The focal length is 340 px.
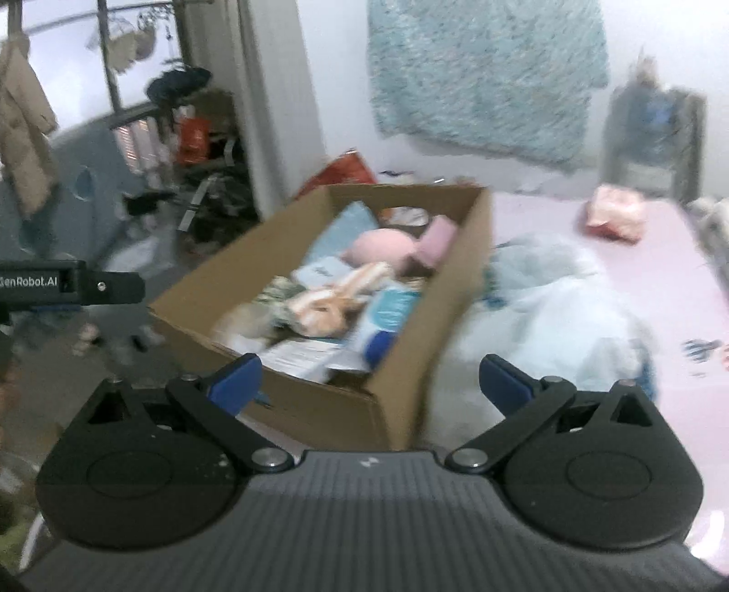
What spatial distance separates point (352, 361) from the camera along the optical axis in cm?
27.9

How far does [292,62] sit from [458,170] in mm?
1135

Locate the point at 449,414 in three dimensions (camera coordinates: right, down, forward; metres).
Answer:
(0.050, 0.076, 0.207)

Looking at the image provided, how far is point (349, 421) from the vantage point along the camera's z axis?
20.2cm

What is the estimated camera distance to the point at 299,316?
0.319 meters

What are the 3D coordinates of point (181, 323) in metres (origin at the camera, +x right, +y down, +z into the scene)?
(-0.203, 0.027, 0.320)

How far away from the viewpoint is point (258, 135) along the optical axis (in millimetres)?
1650

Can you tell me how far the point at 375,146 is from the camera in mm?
1947

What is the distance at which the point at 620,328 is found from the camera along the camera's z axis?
16.6cm

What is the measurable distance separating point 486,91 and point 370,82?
71.2cm

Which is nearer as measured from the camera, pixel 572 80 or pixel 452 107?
pixel 572 80

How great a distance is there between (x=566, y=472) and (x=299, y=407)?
19.6cm

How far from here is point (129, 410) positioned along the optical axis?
0.217 ft

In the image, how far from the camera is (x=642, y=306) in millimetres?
331

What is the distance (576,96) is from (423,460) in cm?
192.0

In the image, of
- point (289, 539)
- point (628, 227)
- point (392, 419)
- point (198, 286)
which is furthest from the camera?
point (628, 227)

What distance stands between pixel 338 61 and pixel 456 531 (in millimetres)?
2090

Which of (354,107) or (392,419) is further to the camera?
(354,107)

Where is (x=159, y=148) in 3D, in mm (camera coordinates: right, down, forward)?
(-1733, -1218, 2171)

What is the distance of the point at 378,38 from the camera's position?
1.558 metres

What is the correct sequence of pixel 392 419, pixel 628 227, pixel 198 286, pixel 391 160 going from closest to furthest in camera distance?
pixel 392 419 → pixel 198 286 → pixel 628 227 → pixel 391 160

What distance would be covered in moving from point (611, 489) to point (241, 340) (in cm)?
33.1

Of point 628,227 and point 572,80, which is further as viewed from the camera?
point 572,80
